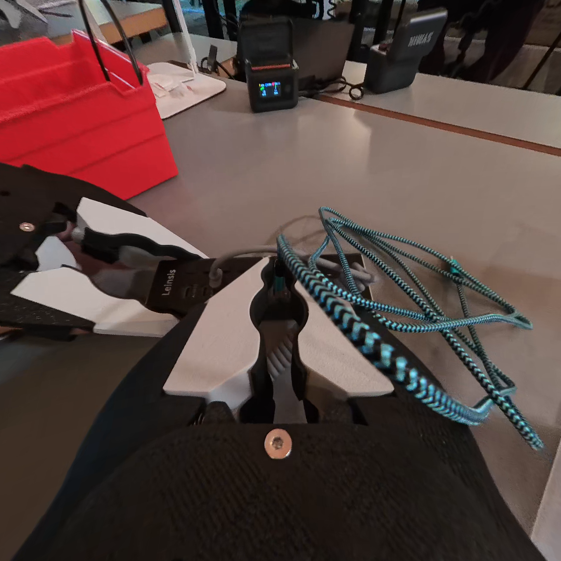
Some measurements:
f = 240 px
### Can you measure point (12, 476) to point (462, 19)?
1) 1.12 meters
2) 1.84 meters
2

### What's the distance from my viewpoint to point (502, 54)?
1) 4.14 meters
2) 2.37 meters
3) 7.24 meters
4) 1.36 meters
4

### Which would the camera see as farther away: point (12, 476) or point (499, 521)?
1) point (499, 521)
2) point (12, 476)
2

